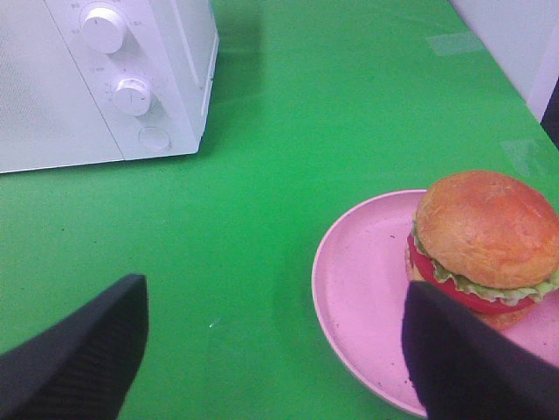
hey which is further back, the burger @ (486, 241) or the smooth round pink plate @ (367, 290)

the smooth round pink plate

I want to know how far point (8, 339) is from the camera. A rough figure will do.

41 centimetres

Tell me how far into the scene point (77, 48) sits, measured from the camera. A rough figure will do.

42 centimetres

